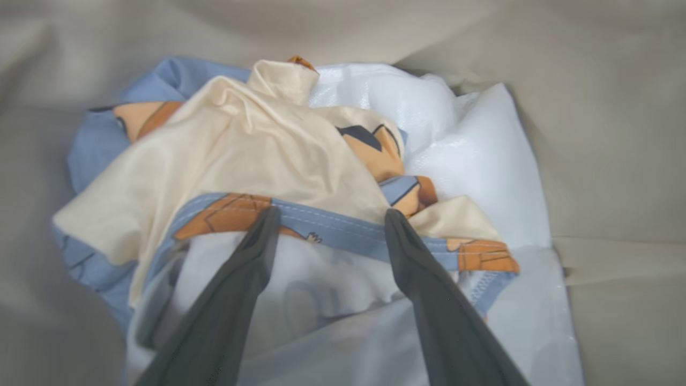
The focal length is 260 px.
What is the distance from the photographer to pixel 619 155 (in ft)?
0.343

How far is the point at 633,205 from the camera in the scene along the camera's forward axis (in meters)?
0.105

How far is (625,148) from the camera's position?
4.02 inches

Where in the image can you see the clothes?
(241, 161)

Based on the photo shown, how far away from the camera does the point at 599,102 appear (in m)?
0.103

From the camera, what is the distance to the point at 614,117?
101 mm

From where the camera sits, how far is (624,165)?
0.104 metres

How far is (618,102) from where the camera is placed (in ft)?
0.319

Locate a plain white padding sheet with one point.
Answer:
[471, 161]
